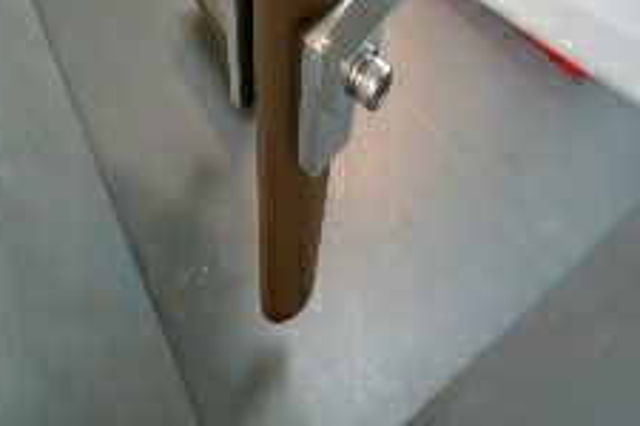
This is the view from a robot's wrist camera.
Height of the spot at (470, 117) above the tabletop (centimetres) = 0
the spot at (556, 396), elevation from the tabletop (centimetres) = 5
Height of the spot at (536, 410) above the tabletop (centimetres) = 5
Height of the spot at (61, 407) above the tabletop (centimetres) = 6
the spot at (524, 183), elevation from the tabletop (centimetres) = 0
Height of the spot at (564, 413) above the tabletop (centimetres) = 5
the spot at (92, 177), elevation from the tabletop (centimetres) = 2
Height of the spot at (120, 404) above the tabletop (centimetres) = 4
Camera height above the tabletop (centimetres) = 27
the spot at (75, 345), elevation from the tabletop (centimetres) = 5
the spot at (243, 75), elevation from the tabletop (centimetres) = 17
